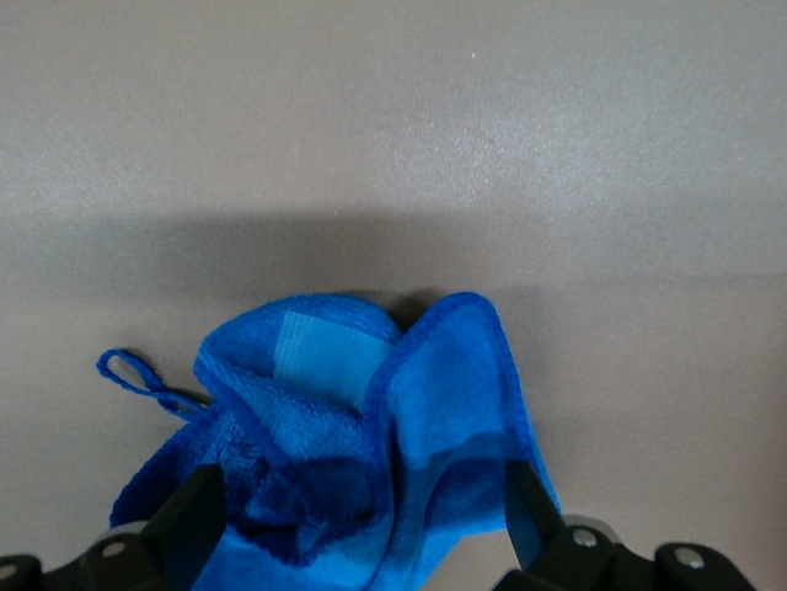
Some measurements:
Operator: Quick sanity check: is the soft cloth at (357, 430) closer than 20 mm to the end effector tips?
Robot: No.
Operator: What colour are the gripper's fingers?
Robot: The gripper's fingers are black.
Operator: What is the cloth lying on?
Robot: A plain greyish-beige surface.
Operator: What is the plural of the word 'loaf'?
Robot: The plural of 'loaf' is 'loaves'.
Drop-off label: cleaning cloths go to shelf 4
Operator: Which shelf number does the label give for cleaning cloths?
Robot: The label says cleaning cloths go to shelf 4.
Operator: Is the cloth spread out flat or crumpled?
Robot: The cloth is crumpled, with several folds in it.
